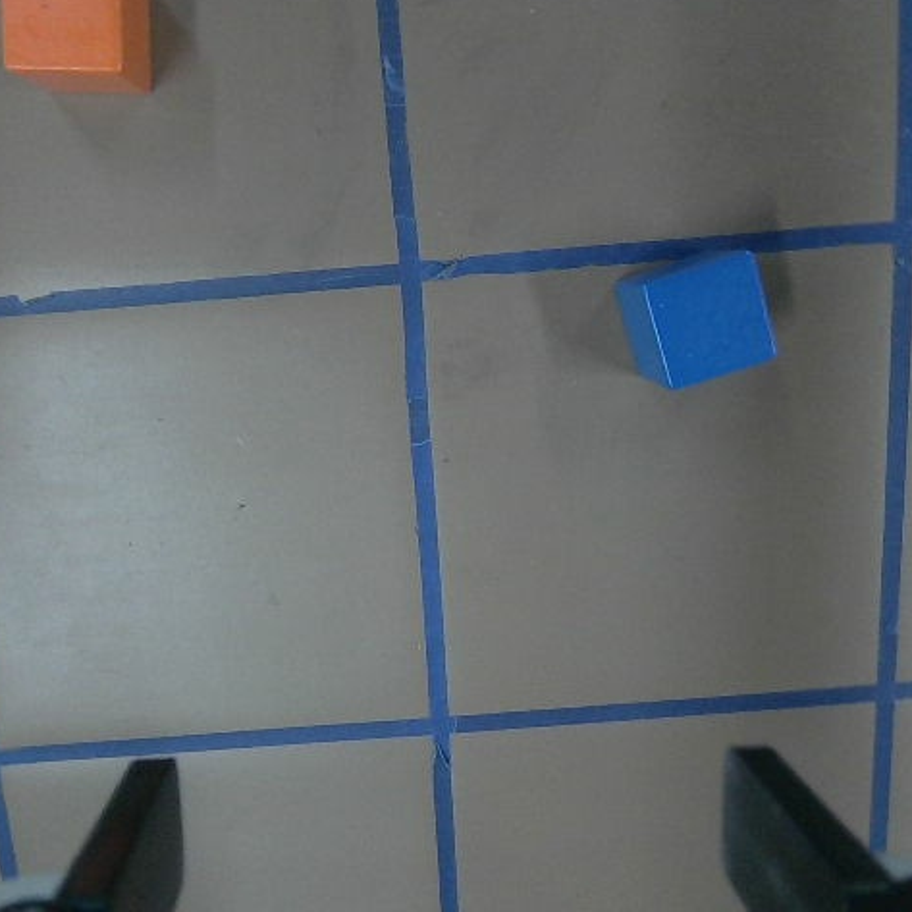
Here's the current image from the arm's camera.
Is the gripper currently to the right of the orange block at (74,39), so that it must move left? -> Yes
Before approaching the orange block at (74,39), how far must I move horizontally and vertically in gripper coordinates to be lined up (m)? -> left: 0.14 and up: 0.20
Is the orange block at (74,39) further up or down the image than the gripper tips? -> Up
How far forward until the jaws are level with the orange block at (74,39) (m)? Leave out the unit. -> 0.22
